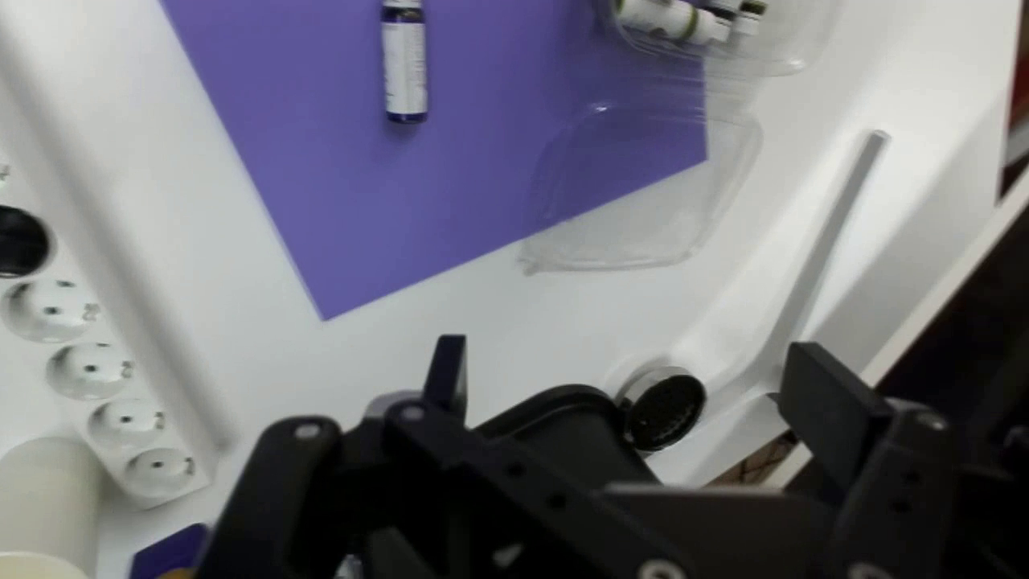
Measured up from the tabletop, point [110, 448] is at 4.0 centimetres.
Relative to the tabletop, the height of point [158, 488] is 3.7 centimetres.
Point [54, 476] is 4.6 centimetres above the tabletop.
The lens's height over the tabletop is 38.4 centimetres.
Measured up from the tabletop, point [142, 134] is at 0.0 centimetres.
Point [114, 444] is 3.8 centimetres above the tabletop.
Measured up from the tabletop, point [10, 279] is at 4.0 centimetres.
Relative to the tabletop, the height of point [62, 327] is 3.1 centimetres.
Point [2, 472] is 3.5 centimetres above the tabletop.
